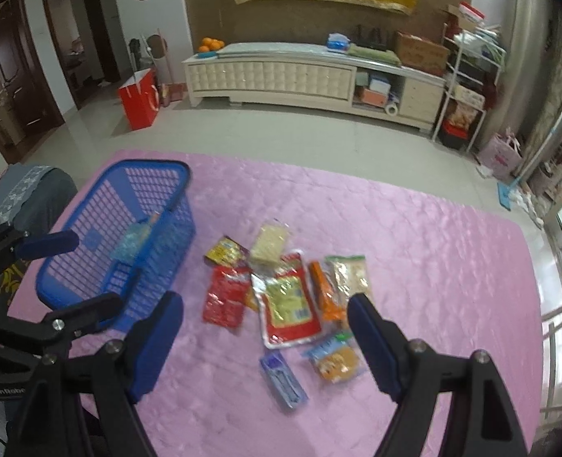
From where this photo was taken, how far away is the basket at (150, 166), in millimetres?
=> 343 millimetres
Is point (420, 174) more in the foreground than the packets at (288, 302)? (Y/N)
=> N
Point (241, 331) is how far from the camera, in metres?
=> 0.314 metres
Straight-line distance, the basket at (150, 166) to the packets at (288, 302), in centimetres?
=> 29.3 centimetres
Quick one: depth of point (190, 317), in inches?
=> 12.7 inches
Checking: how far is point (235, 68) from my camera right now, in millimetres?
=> 1336 millimetres
